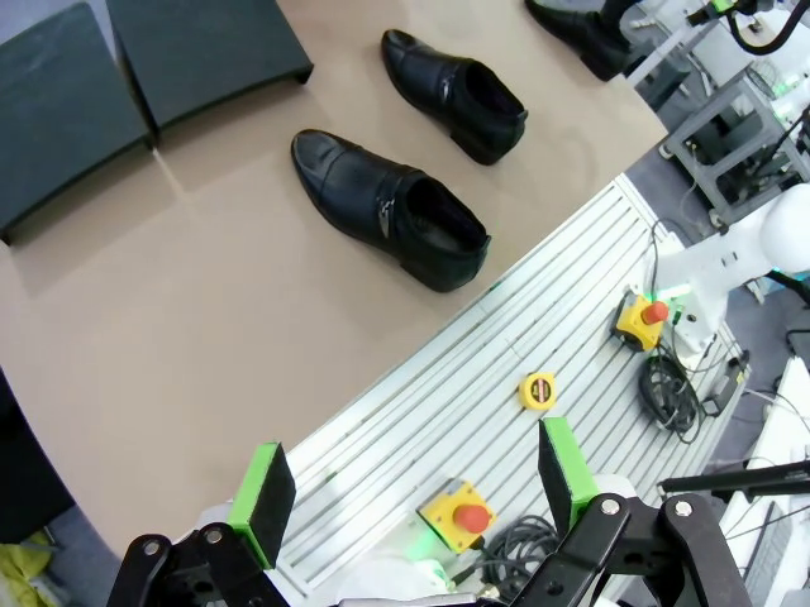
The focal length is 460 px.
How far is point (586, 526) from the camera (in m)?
0.089
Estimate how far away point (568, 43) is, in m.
0.814
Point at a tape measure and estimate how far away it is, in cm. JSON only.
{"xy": [538, 390], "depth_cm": 70.6}
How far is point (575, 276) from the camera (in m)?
0.814
